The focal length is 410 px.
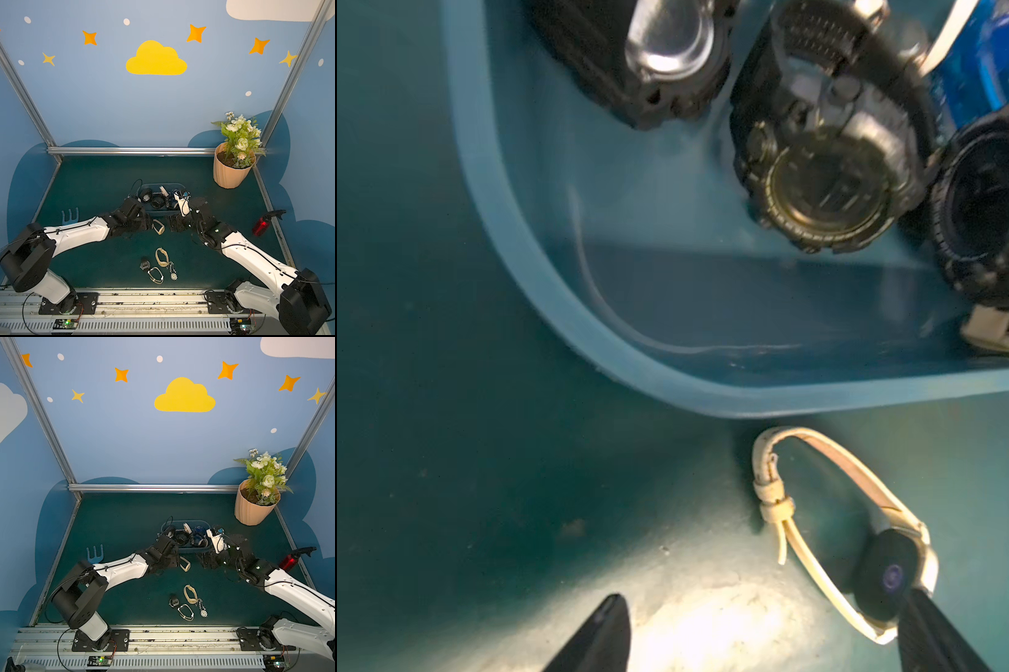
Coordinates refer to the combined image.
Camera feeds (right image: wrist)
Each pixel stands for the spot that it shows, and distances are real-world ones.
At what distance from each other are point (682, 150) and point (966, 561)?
0.21 m

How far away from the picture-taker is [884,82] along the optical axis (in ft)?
0.46

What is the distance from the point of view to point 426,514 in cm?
12.6

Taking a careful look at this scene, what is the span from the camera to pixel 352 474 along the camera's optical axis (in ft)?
0.41

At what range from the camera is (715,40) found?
11.9 cm

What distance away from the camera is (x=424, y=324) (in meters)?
0.13

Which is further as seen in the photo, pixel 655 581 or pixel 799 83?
pixel 655 581

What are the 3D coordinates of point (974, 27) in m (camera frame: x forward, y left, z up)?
(0.138, -0.114, 0.110)

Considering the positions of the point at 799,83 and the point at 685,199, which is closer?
the point at 799,83

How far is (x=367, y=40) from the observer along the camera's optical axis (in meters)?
0.13

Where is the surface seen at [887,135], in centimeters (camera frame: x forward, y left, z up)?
(10.4, -5.8, 5.1)

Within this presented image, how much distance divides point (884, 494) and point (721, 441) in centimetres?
6.7

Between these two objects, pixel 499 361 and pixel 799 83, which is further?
pixel 499 361

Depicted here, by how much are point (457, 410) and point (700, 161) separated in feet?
0.34

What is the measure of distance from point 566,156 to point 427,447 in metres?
0.09

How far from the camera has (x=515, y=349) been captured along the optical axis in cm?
13.3

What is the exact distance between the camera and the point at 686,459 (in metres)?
0.14
